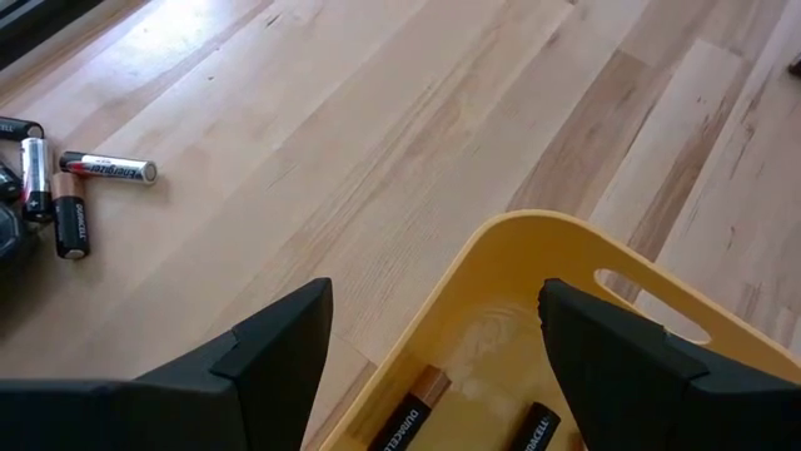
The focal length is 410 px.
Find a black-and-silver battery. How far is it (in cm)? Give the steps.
Position in the image: (88, 164)
Endpoints: (59, 161), (157, 173)
Size in pixels = √((157 - 59)² + (173 - 161)²) = 99 px
Actual size ≈ 5.3 cm
Depth = focal length × actual size / size in pixels = 410 × 5.3 / 99 = 21.9 cm
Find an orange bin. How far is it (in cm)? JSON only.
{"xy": [473, 336], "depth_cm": 21.0}
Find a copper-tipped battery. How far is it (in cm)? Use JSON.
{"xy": [73, 249], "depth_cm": 21.2}
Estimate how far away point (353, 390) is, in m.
0.201
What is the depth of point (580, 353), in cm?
8.5
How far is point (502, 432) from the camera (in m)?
0.193
